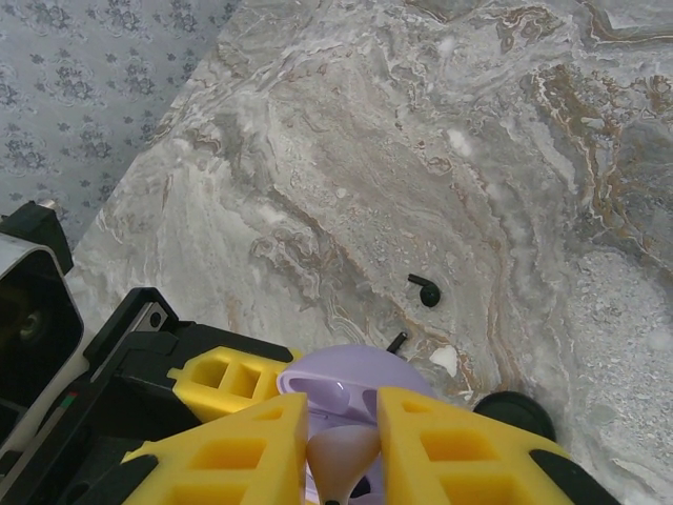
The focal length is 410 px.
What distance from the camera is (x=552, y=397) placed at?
25.5 centimetres

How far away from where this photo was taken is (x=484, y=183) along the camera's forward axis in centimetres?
32.4

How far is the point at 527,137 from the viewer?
0.320 metres

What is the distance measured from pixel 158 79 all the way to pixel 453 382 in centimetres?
60.5

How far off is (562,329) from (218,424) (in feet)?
0.834

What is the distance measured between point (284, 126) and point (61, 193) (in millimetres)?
376

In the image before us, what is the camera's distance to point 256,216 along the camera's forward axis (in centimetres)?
43.5

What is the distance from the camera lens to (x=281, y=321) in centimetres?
37.3

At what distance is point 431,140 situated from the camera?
1.185 feet

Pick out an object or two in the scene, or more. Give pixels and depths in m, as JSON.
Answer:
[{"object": "hinged lid", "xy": [347, 379], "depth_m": 0.115}, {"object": "black round disc", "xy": [515, 410], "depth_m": 0.246}]

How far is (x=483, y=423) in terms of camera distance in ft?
0.235

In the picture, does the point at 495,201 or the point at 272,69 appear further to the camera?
the point at 272,69

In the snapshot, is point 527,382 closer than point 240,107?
Yes

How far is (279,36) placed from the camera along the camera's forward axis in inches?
20.63

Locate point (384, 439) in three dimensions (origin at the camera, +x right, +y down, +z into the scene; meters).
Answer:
(0.009, 0.038, 0.083)

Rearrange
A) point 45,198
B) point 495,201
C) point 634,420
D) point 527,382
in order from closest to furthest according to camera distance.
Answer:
point 634,420 < point 527,382 < point 495,201 < point 45,198

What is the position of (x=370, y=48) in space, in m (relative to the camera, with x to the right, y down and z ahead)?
(0.035, -0.218, 0.436)

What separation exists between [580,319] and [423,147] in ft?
0.615
